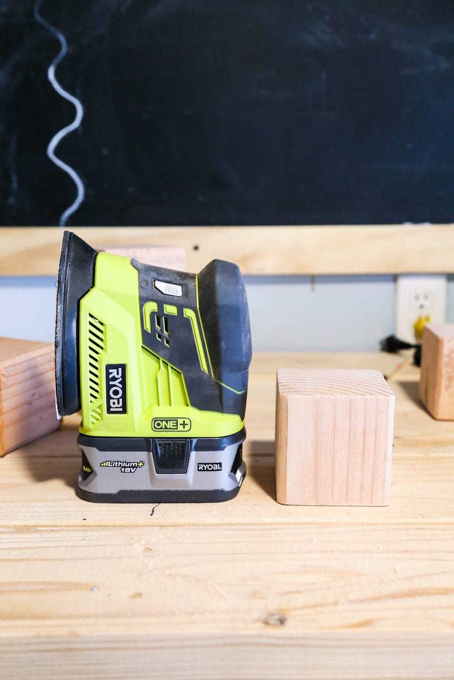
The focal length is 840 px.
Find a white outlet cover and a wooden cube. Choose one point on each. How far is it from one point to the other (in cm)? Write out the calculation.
White outlet cover: pixel (418, 302), depth ≈ 109.5 cm
Wooden cube: pixel (333, 436), depth ≈ 60.8 cm
Gap across the image ≈ 21.0 cm
Depth gap = 109.5 − 60.8 = 48.7 cm
Straight-line distance = √(gap across the image² + depth gap²) = √(21.0² + 48.7²) = 53.0 cm
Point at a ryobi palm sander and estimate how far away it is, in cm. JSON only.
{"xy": [153, 376], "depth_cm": 61.4}
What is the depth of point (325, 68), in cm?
103.8
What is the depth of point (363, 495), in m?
0.62
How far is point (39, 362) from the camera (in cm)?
74.9
